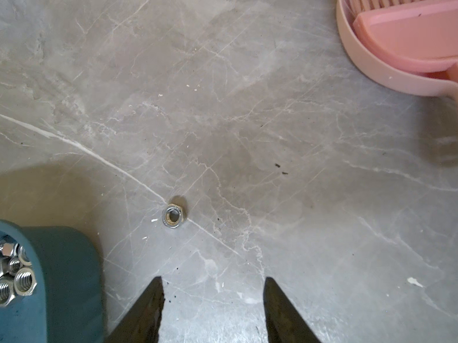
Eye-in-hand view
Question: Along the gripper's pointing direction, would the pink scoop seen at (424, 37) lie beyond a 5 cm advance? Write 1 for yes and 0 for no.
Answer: 1

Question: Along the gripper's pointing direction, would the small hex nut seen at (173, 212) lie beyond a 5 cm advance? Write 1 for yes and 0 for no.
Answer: 1

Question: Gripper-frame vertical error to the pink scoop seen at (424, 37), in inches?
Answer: 4.3 in up

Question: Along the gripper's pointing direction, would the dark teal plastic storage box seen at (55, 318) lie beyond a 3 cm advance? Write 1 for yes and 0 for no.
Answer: 0

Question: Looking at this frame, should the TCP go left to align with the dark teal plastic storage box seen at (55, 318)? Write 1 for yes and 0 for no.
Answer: 1

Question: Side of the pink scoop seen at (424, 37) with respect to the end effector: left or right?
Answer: right

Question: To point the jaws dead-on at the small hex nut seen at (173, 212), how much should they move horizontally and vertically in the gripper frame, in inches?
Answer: 1.3 in to the left, 0.8 in down

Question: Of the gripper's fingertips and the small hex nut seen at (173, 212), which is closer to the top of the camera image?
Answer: the small hex nut seen at (173, 212)

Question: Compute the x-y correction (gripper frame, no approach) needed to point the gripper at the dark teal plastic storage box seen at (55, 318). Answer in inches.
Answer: 3.9 in to the left, 1.8 in down

